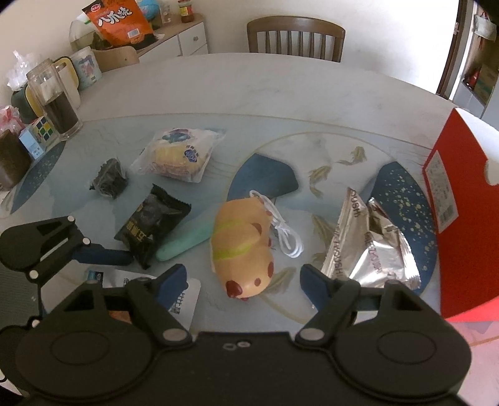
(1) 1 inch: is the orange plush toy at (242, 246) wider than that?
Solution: yes
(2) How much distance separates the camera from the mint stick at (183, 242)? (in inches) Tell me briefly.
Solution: Somewhere near 8 inches.
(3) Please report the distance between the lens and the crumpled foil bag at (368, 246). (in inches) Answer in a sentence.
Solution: The depth is 6 inches.
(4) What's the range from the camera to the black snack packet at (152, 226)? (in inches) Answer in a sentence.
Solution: It's 8 inches away.
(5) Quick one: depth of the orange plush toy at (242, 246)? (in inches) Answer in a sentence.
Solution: It's roughly 6 inches from the lens.
